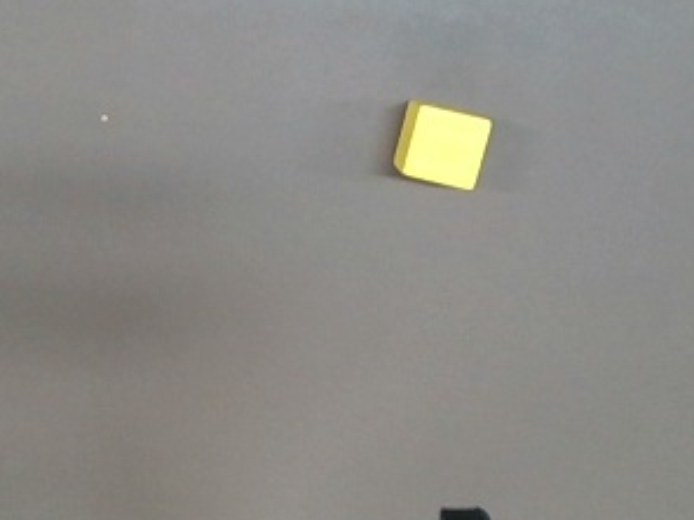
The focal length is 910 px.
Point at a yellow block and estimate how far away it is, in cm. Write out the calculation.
Location: (444, 141)
Edge pixels: (402, 135), (484, 156)
Apparent span = sqrt((484 - 402)^2 + (156 - 135)^2) = 85 px
Real span: about 5.7 cm
Distance = focal length * real span / apparent span = 910 * 5.7 / 85 = 61.0 cm
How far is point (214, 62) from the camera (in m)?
0.653
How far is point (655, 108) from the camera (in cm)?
64.4
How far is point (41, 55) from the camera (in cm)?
65.7
